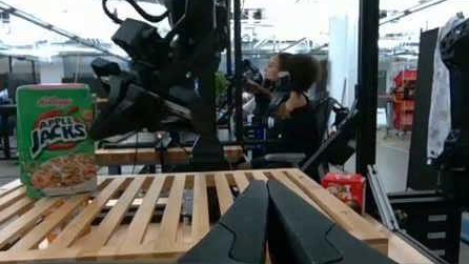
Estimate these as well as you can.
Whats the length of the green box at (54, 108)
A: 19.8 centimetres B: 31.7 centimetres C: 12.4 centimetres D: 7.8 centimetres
C
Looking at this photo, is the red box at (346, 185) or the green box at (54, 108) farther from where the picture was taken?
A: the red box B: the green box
A
